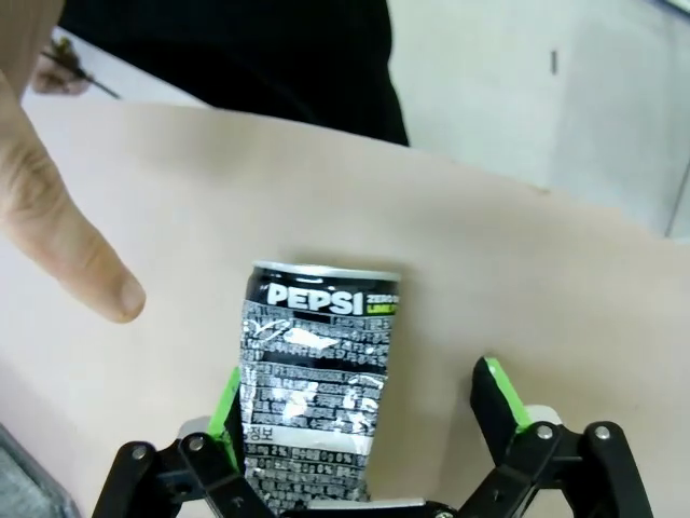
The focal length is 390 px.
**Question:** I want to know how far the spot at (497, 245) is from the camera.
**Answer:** From where the picture was taken, the spot at (497, 245) is about 14.2 cm away.

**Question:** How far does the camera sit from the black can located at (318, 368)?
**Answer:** Along the camera's viewing axis, the black can located at (318, 368) is 11.5 cm out.

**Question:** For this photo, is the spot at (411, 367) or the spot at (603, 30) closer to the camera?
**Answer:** Of the two, the spot at (411, 367) and the spot at (603, 30), the one nearest the camera is the spot at (411, 367).

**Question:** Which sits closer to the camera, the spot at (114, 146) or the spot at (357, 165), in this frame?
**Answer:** Between the spot at (357, 165) and the spot at (114, 146), the nearer to the camera turns out to be the spot at (357, 165).

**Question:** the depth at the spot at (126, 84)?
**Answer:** The spot at (126, 84) has a depth from the camera of 132.3 cm.

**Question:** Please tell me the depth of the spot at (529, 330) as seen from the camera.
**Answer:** The depth of the spot at (529, 330) is 13.8 cm.

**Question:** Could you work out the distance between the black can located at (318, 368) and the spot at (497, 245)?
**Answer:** distance from the black can located at (318, 368) to the spot at (497, 245) is roughly 8.1 cm

